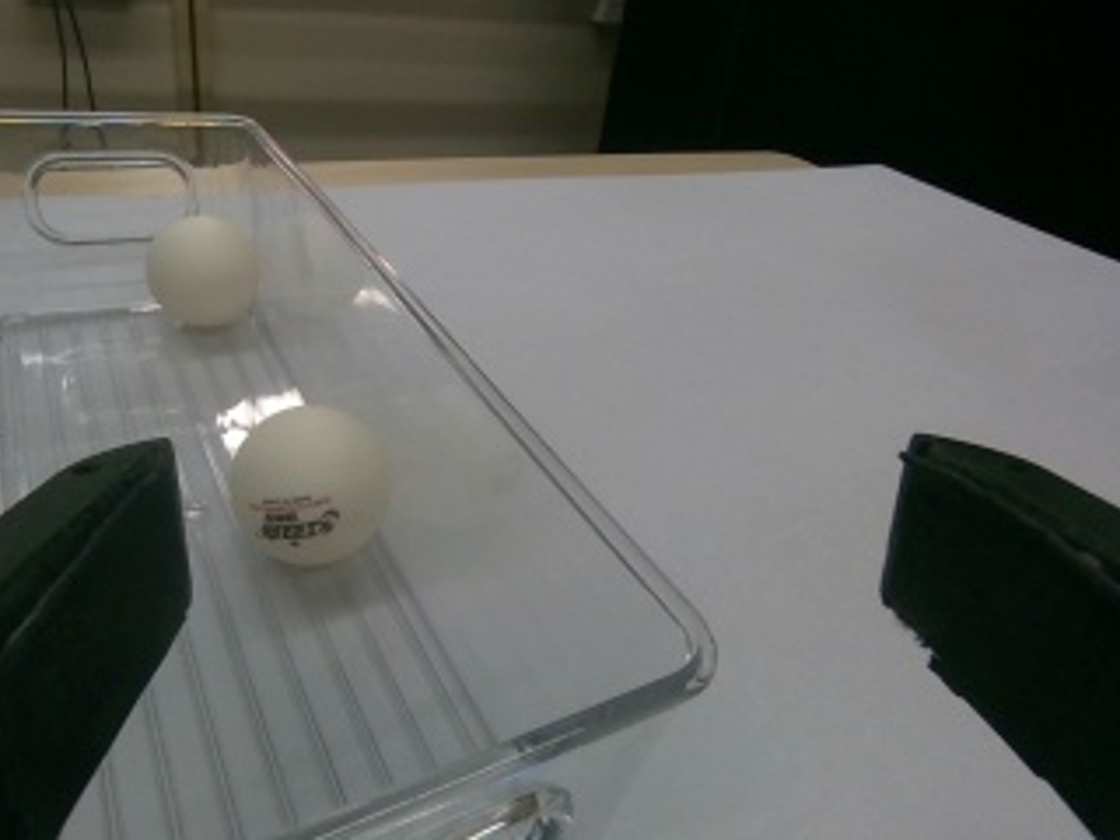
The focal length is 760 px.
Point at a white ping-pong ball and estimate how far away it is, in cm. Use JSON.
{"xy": [313, 463], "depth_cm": 17.6}
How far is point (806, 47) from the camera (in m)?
1.149
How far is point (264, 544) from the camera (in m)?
0.181
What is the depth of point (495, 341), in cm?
31.7
